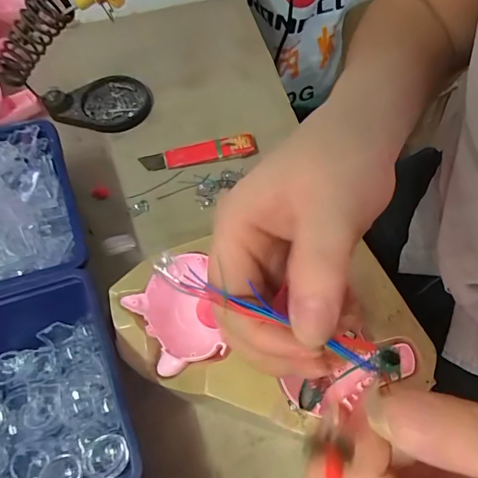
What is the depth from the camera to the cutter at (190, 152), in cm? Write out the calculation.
Edges: (142, 166), (256, 143)
Actual size across the view: about 10.9 cm
Size in pixels = sqrt((256 - 142)^2 + (166 - 143)^2) = 116 px
Focal length: about 390 px
Depth = focal length * actual size / size in pixels = 390 * 10.9 / 116 = 36.6 cm
